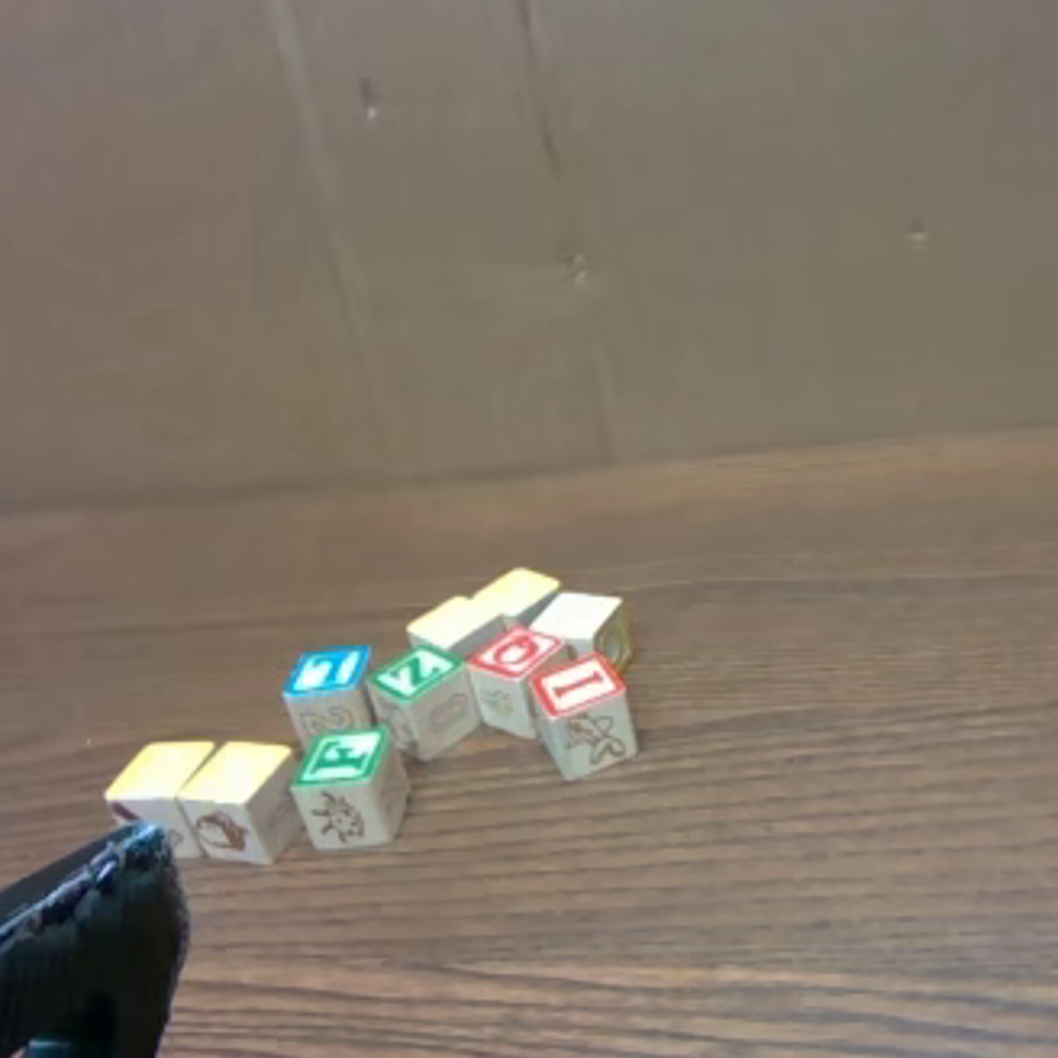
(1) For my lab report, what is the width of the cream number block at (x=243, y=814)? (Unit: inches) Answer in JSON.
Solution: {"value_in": 1.5}
